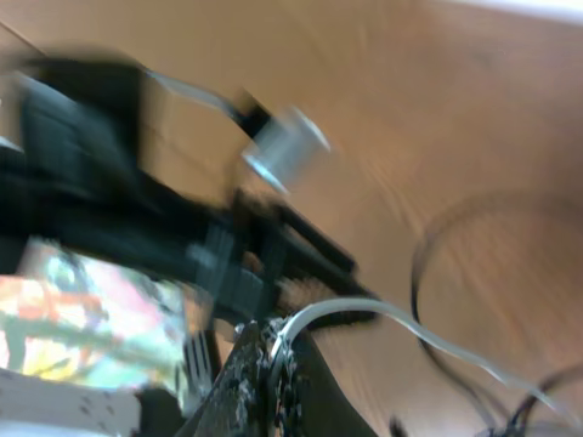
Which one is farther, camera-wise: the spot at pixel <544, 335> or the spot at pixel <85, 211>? the spot at pixel <544, 335>
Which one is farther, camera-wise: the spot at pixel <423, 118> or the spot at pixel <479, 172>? the spot at pixel <423, 118>
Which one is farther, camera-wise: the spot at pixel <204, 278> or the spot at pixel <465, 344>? the spot at pixel <465, 344>
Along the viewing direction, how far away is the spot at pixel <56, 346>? 111.4 centimeters
